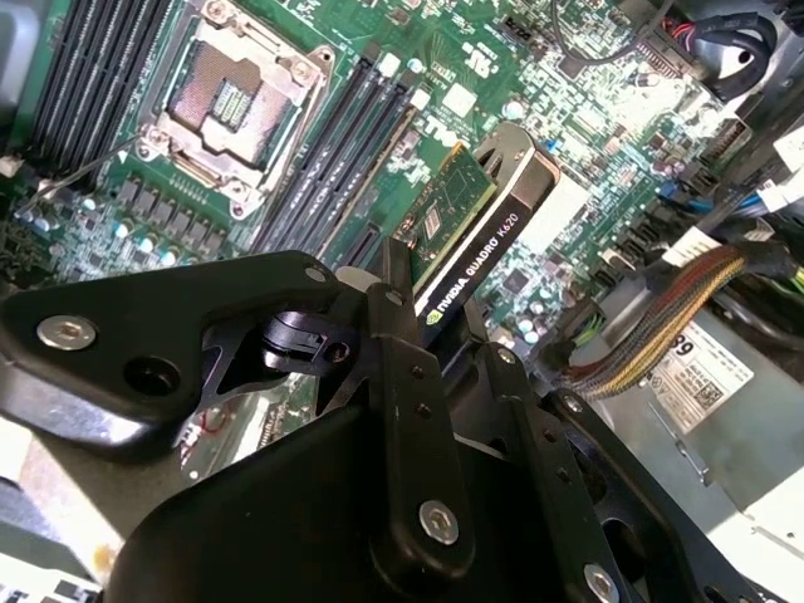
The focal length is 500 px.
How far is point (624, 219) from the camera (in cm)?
27.4
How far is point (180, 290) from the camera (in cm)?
8.2
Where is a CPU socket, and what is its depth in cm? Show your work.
Location: (244, 99)
Edges: (199, 180), (267, 27)
Size in the image = sqrt((267 - 199)^2 + (180 - 27)^2) = 167 px
Real size: about 8.4 cm
Distance = focal length * real size / size in the image = 500 * 8.4 / 167 = 25.1 cm
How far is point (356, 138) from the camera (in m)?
0.257
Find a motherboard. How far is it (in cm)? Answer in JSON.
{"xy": [189, 131], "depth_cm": 25.4}
